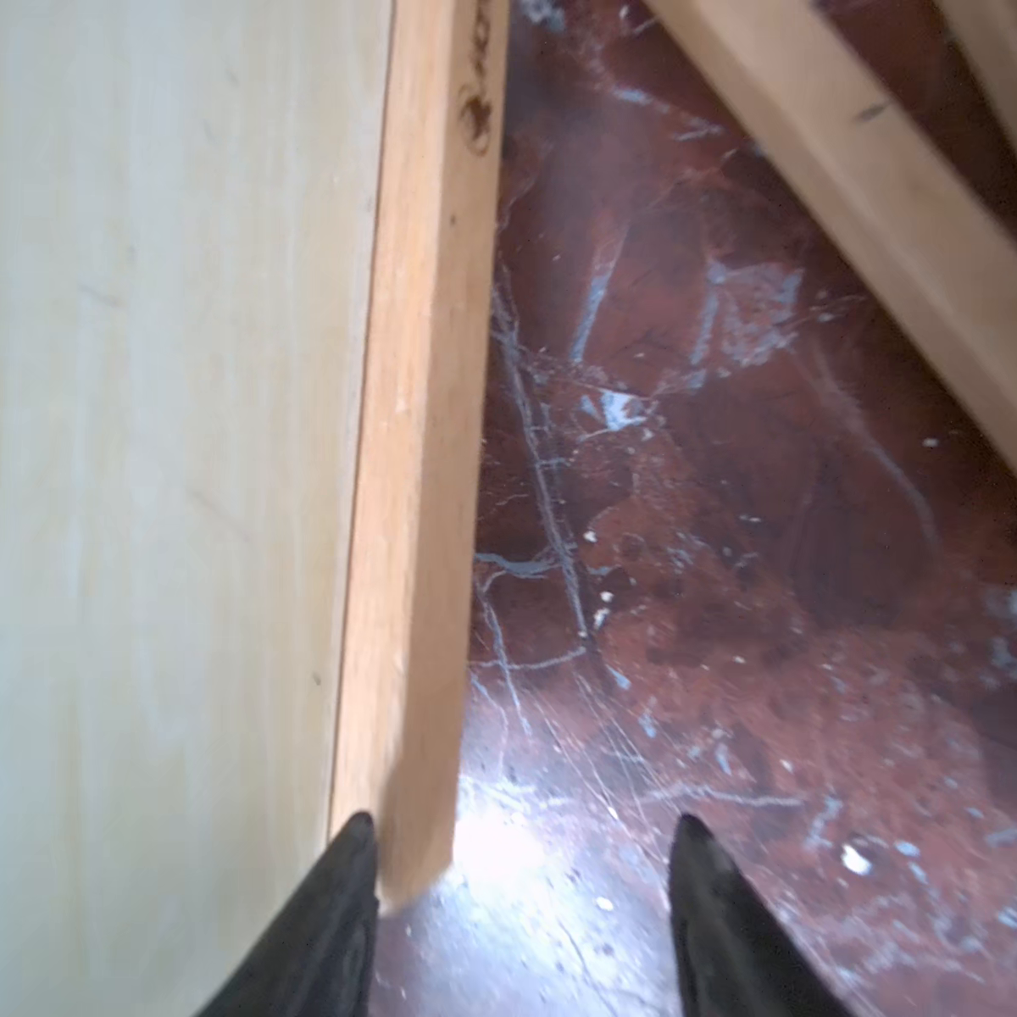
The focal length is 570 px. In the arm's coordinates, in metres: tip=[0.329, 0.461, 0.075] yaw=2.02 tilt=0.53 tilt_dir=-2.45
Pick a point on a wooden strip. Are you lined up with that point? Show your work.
Wooden strip: pixel (1003, 308)
Where the gripper would land: (553, 723)
Gap right in the image ≈ 0.095 m
Gap up in the image ≈ 0.091 m
Image right, in the arm's axes = (cos(yaw), sin(yaw)) = (cos(2.02), sin(2.02)) = (-0.434, 0.901)
Image up, in the arm's axes = (-sin(yaw), cos(yaw)) = (-0.901, -0.434)
Move = gap right × image right + gap up × image up = 0.095 × (-0.434, 0.901) + 0.091 × (-0.901, -0.434) = (-0.123, 0.046) m
New position = tip + move = (0.329, 0.461) + (-0.123, 0.046) = (0.206, 0.507) m
Length of the move = √((-0.123)² + 0.046²) = 0.131 m
Lined up (within 0.02 m)? 0.131 ≥ 0.02, so no
